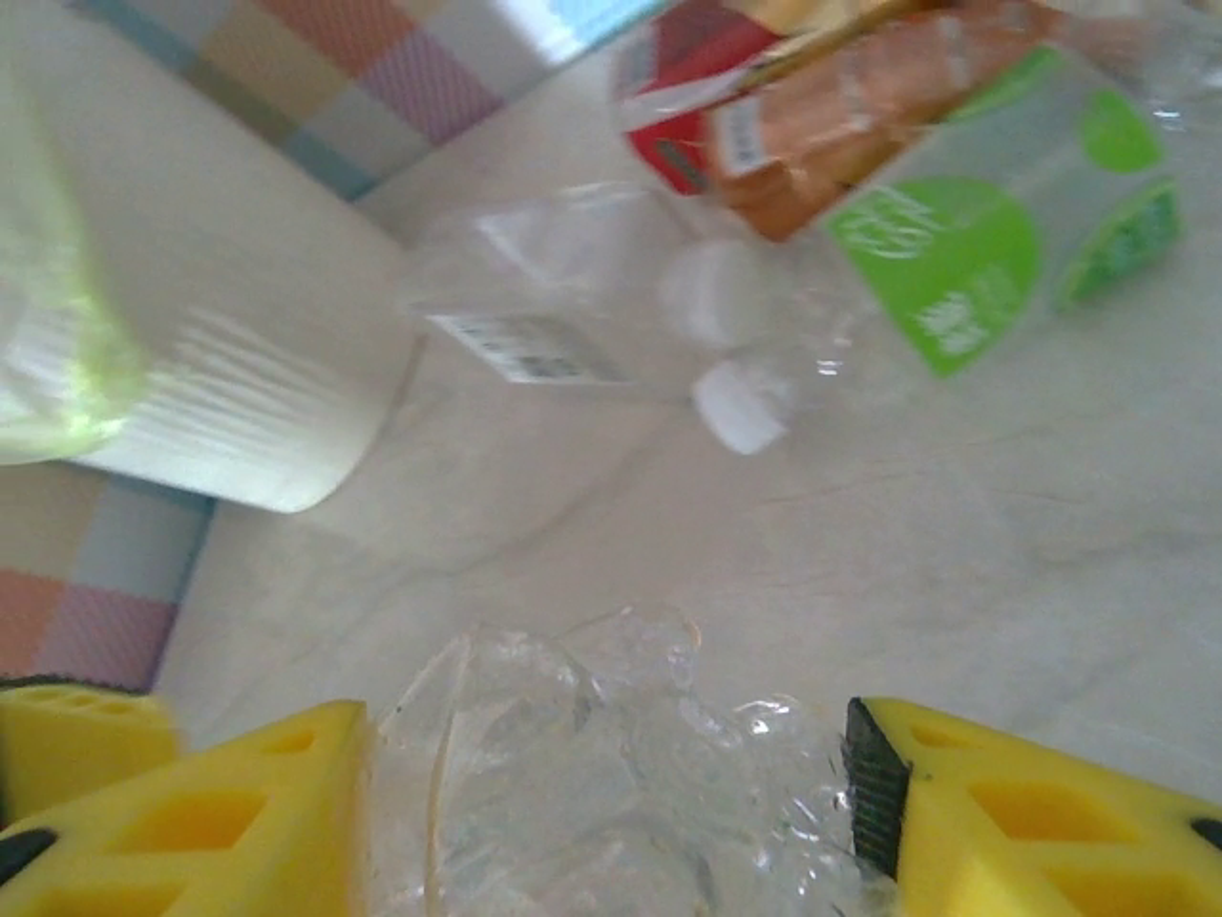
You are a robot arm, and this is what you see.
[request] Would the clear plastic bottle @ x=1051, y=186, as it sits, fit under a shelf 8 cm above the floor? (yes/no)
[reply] yes
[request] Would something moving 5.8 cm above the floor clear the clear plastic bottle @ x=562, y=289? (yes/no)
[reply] no
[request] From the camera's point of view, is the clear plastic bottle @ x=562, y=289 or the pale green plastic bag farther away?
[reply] the pale green plastic bag
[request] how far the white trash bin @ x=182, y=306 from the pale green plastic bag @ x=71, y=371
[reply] 6.1 cm
